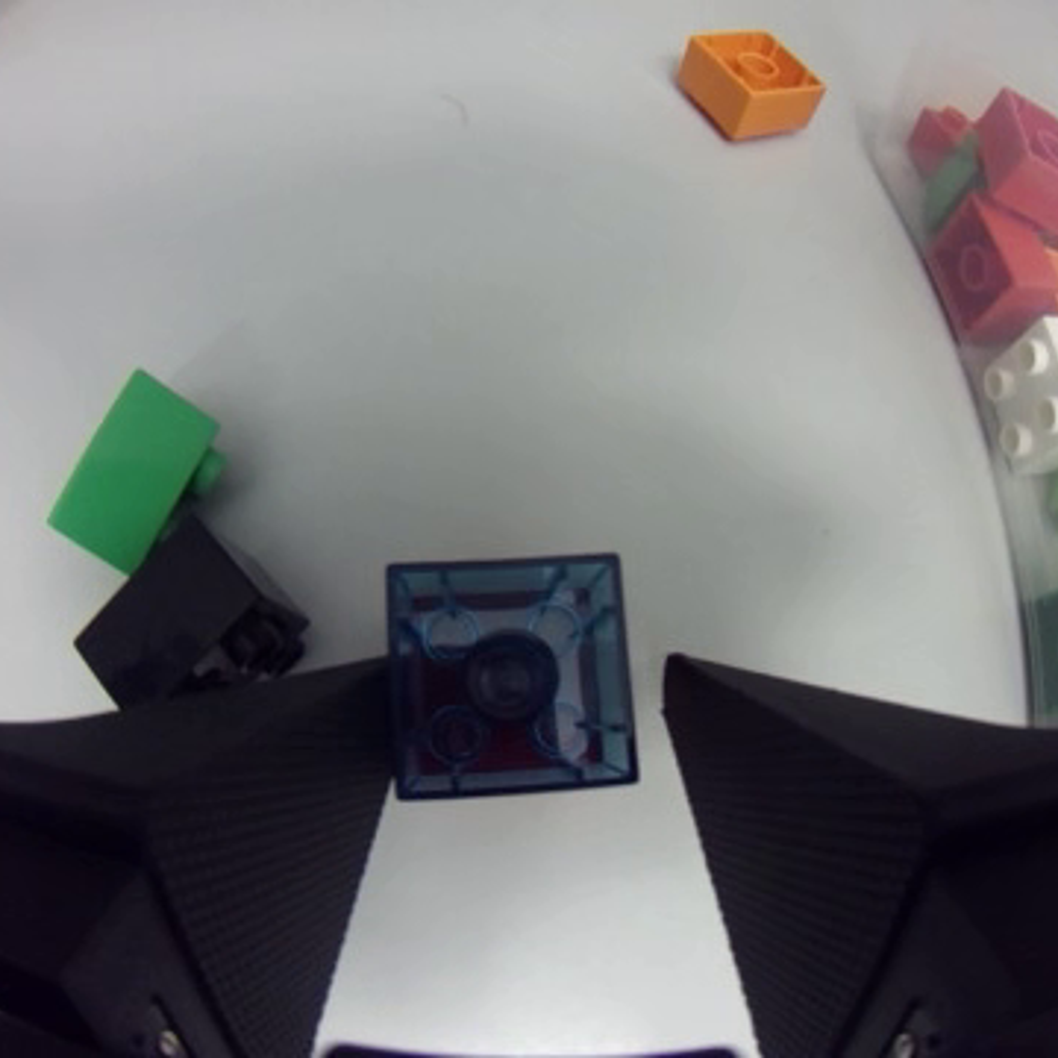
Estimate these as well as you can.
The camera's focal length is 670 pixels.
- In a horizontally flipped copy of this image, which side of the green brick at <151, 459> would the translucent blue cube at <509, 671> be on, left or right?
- left
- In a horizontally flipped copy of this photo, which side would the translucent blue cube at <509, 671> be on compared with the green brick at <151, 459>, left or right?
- left
